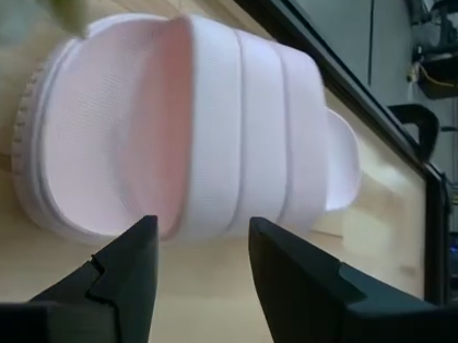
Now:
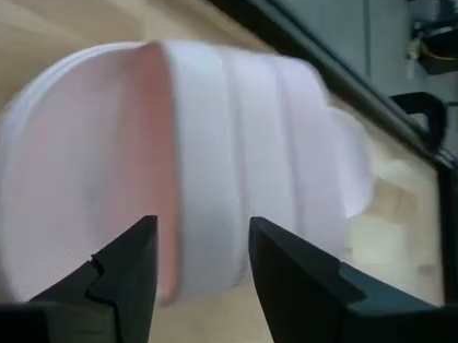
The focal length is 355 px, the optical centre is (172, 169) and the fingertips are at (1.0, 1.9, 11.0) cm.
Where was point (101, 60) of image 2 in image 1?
[133, 26]
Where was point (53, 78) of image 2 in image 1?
[90, 35]
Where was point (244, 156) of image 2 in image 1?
[246, 128]
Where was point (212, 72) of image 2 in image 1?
[228, 49]
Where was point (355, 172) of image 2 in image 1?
[344, 165]
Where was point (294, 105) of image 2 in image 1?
[293, 89]
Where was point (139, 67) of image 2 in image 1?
[165, 37]
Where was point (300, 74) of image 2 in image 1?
[300, 62]
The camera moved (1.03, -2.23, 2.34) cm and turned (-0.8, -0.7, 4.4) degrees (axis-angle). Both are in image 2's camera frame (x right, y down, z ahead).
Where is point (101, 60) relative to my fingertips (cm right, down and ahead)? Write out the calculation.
Same point in image 1: (133, 26)
Lens distortion: small
With the camera's turn undone = (133, 26) rotated by (0.8, 0.7, -4.4) degrees = (126, 24)
Shift in y = 24 - 60 = -36 px
Pixels from centre = 24 - 169 = -145 px
Depth = (focal length · move down - pixels from centre · move ahead) / shift = (355 · (-2.23) - (-145) · 2.34) / (-36) = (-791.65 - (-339.3)) / (-36) = -452.35 / (-36) = 12.6 cm
Right of the camera = (x - centre x) · depth / focal length = (101 - 172) · 12.6 / 355 = -2.5 cm
Down from the camera = (y - centre y) · depth / focal length = (60 - 169) · 12.6 / 355 = -3.9 cm
Offset = (right, down, depth) - fingertips = (-2.5, -3.9, 12.6) - (1.0, 1.9, 11.0) = (-3.5, -5.8, 1.6) cm
Between the fingers? no
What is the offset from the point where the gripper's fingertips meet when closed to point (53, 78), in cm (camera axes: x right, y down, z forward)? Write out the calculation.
Same point in image 1: (90, 35)
Lens distortion: small
With the camera's turn undone = (90, 35) rotated by (0.8, 0.7, -4.4) degrees = (84, 36)
Shift in y = 36 - 78 = -42 px
Pixels from centre = 36 - 169 = -133 px
Depth = (focal length · move down - pixels from centre · move ahead) / shift = (355 · (-2.23) - (-133) · 2.34) / (-42) = (-791.65 - (-311.22)) / (-42) = -480.43 / (-42) = 11.4 cm
Right of the camera = (x - centre x) · depth / focal length = (53 - 172) · 11.4 / 355 = -3.8 cm
Down from the camera = (y - centre y) · depth / focal length = (78 - 169) · 11.4 / 355 = -2.9 cm
Offset = (right, down, depth) - fingertips = (-3.8, -2.9, 11.4) - (1.0, 1.9, 11.0) = (-4.8, -4.8, 0.4) cm
Between the fingers? no
